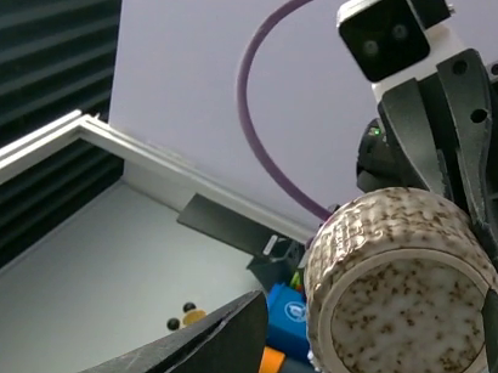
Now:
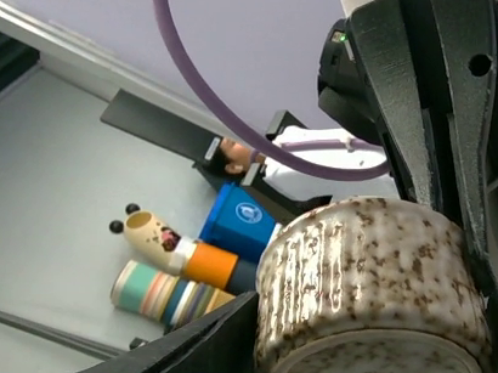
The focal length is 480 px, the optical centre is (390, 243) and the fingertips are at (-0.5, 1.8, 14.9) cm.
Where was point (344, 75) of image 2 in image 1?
[378, 160]
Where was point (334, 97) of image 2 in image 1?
[370, 178]
